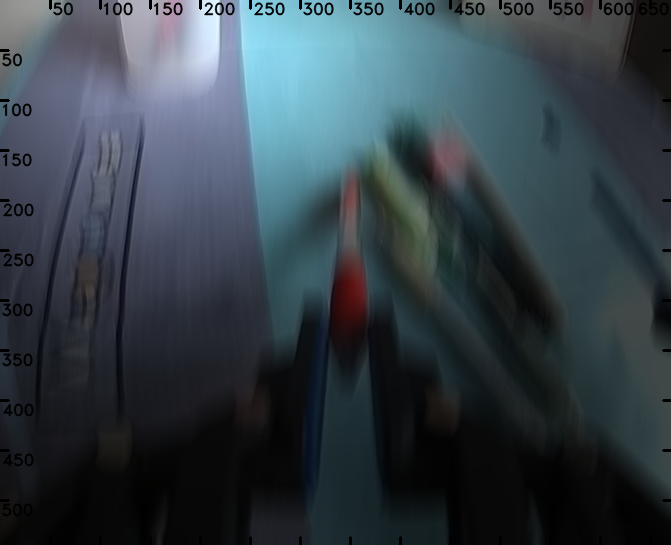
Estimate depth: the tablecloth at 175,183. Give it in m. 0.216
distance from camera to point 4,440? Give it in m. 0.134
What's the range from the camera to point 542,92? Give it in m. 0.315
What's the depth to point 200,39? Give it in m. 0.244
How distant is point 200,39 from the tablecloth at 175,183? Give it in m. 0.103
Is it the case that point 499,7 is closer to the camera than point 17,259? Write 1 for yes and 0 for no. 0
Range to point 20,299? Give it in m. 0.166
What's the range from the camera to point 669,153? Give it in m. 0.305
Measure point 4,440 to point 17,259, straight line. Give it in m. 0.087
